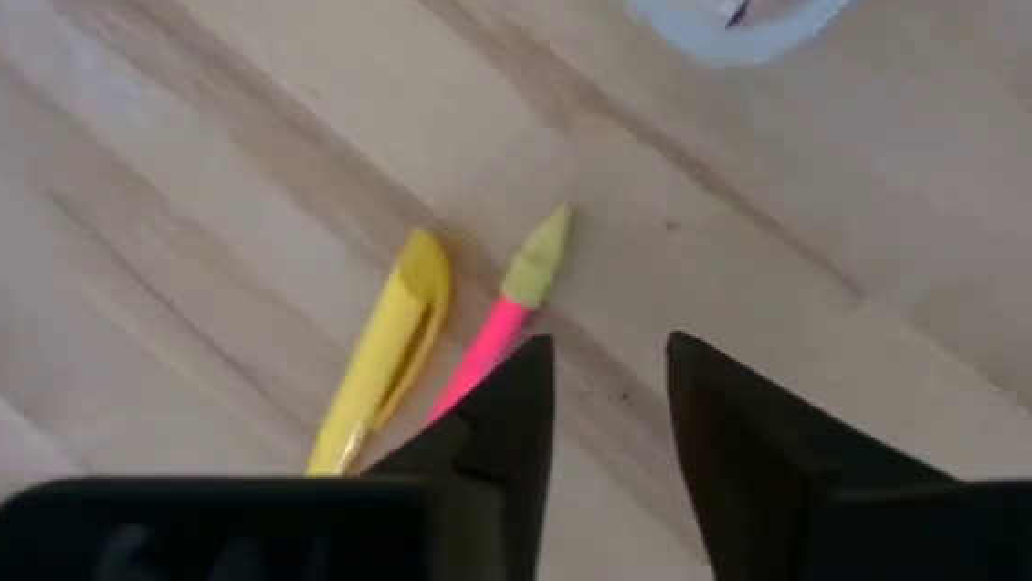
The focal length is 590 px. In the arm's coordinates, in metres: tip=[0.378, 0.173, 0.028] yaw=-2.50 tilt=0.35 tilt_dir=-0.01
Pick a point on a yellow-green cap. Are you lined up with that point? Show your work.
Yellow-green cap: at (537, 262)
Where the gripper would land: (632, 315)
Gap right in the image ≈ -0.022 m
Gap up in the image ≈ 0.013 m
Image right, in the arm's axes = (cos(yaw), sin(yaw)) = (cos(-2.50), sin(-2.50)) = (-0.801, -0.598)
Image up, in the arm's axes = (-sin(yaw), cos(yaw)) = (0.598, -0.801)
Move = gap right × image right + gap up × image up = -0.022 × (-0.801, -0.598) + 0.013 × (0.598, -0.801) = (0.025, 0.003) m
New position = tip + move = (0.378, 0.173) + (0.025, 0.003) = (0.403, 0.176) m
Distance to move = √(0.025² + 0.003²) = 0.025 m
Lined up (within 0.02 m)? 0.025 ≥ 0.02, so no
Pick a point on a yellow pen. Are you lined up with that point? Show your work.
Yellow pen: at (384, 348)
Where the gripper would land: (632, 315)
Gap right in the image ≈ -0.060 m
Gap up in the image ≈ -0.010 m
Image right, in the arm's axes = (cos(yaw), sin(yaw)) = (cos(-2.50), sin(-2.50)) = (-0.801, -0.598)
Image up, in the arm's axes = (-sin(yaw), cos(yaw)) = (0.598, -0.801)
Move = gap right × image right + gap up × image up = -0.060 × (-0.801, -0.598) + (-0.010) × (0.598, -0.801) = (0.042, 0.044) m
New position = tip + move = (0.378, 0.173) + (0.042, 0.044) = (0.420, 0.217) m
Distance to move = √(0.042² + 0.044²) = 0.061 m
Lined up (within 0.02 m)? 0.061 ≥ 0.02, so no
